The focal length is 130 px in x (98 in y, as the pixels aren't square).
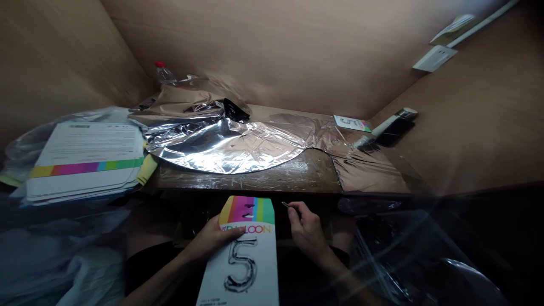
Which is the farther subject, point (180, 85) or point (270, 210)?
point (180, 85)

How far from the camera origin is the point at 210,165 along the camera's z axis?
1.305 ft

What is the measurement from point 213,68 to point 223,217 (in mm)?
716

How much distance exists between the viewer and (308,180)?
432 millimetres

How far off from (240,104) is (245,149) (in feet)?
1.188

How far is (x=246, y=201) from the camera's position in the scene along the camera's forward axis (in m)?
0.367

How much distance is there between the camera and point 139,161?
0.339m

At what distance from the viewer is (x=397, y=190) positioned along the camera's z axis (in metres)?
0.474

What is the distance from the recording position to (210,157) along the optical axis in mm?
419

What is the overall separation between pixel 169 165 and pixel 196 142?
11.3cm

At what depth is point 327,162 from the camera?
1.662 ft

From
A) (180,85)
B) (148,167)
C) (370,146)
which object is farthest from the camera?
(370,146)

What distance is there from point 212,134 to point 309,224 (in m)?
0.433

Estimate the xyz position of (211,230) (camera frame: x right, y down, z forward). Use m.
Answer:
(-0.136, 0.223, 0.287)

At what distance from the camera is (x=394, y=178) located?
0.515 meters

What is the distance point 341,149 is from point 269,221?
455 mm

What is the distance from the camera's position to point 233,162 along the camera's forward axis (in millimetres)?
426

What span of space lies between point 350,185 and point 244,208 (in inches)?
13.86

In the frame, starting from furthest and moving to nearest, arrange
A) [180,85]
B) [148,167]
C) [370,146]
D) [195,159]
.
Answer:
[370,146] → [180,85] → [195,159] → [148,167]

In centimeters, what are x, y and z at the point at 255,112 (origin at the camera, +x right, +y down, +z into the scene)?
(-9.7, -25.5, 65.7)

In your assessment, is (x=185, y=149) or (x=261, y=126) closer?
(x=185, y=149)

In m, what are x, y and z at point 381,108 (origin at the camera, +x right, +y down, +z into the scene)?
(0.590, -0.321, 0.737)
